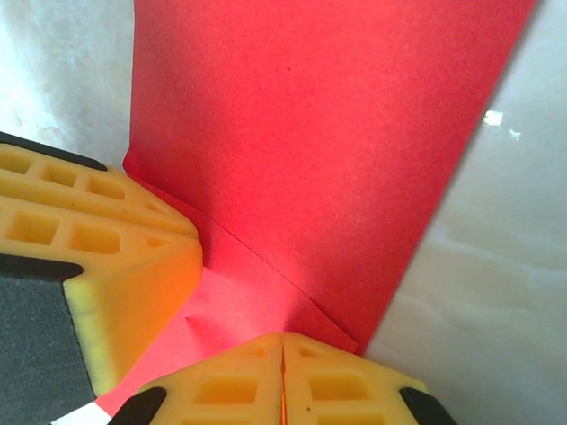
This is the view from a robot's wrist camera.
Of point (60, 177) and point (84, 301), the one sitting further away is point (60, 177).
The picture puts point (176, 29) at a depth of nine centimetres.
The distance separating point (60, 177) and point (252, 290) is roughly six centimetres.
